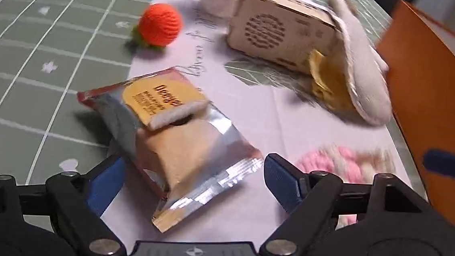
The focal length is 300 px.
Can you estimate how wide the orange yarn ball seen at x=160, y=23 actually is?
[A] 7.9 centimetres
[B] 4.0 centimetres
[B]
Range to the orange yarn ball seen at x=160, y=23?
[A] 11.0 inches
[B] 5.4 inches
[A]
